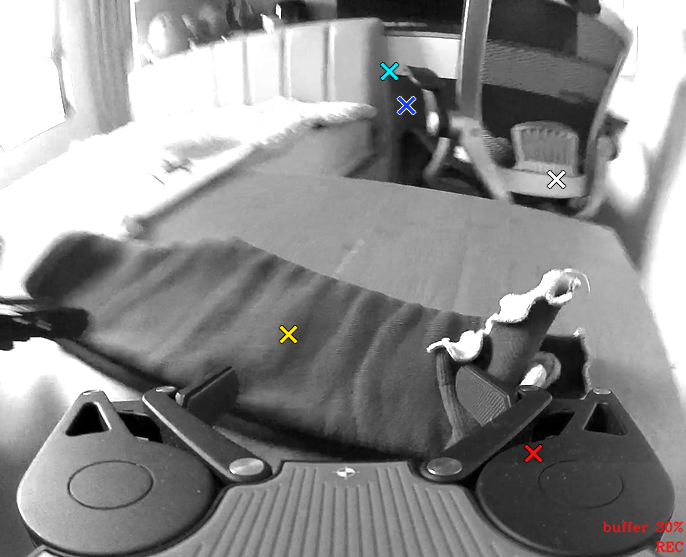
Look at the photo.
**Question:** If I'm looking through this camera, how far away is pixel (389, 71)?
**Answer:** 106.7 centimeters

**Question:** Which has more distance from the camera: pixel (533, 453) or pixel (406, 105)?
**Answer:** Pixel (406, 105)

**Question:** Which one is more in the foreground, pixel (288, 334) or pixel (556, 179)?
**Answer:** Pixel (288, 334)

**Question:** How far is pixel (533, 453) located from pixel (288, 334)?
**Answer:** 15.2 centimeters

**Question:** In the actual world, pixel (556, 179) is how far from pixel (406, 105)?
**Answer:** 82.3 centimeters

